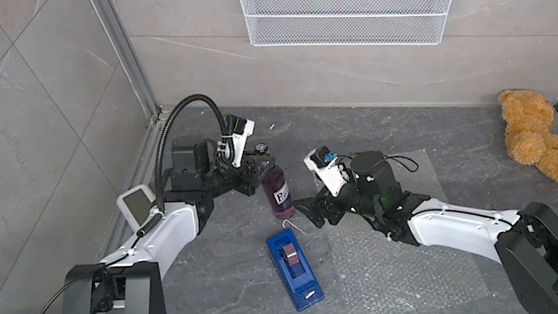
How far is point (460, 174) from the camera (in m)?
1.088
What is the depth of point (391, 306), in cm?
87.0
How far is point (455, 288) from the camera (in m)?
0.890
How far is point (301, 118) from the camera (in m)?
1.217
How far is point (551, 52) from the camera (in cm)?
113.5
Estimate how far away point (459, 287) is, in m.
0.892
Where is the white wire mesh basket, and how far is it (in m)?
(405, 17), 1.006 m
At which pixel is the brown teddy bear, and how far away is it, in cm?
(532, 143), 94.9 cm
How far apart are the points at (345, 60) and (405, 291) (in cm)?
60.3
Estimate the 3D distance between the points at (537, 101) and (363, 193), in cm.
61.9
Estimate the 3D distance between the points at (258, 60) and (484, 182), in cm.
66.4
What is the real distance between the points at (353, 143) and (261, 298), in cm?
46.5
